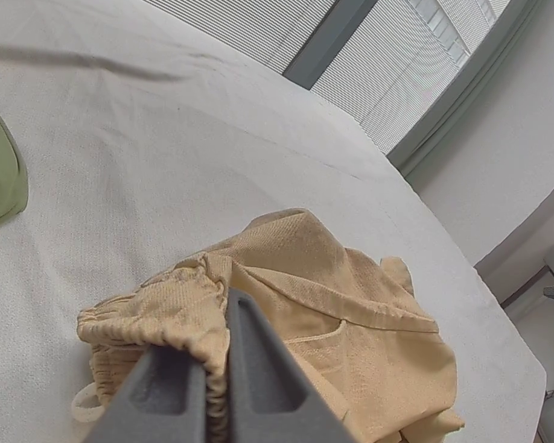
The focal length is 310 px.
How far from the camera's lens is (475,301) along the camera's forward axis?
818 millimetres

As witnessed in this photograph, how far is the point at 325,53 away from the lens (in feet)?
4.284

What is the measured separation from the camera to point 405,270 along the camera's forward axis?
0.408 m

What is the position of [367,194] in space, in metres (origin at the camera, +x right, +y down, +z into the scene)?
(0.231, -0.062, 0.805)

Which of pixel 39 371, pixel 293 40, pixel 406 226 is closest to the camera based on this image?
pixel 39 371

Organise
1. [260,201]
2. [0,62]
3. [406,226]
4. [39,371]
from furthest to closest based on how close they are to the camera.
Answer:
[406,226] → [260,201] → [0,62] → [39,371]

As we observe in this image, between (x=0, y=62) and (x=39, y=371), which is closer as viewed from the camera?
(x=39, y=371)

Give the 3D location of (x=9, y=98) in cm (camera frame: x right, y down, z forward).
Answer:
(-27.2, -11.1, 22.7)

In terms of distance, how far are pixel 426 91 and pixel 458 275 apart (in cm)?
142.3

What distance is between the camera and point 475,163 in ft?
6.003

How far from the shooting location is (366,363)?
0.233 meters

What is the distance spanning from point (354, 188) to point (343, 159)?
0.498ft

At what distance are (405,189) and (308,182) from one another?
2.422 ft

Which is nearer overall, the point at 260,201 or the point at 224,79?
the point at 260,201

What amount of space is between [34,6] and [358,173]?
2.872 feet

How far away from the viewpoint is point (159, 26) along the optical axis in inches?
27.68

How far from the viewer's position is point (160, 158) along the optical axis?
350 mm

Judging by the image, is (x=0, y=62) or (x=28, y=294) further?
(x=0, y=62)

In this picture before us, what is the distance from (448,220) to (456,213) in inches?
2.71

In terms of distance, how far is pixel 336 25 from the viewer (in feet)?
4.118

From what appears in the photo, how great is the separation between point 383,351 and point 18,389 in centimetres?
24.8

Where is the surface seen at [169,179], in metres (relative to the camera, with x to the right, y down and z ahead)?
(-0.121, -0.044, 0.339)

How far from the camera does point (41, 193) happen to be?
0.215m
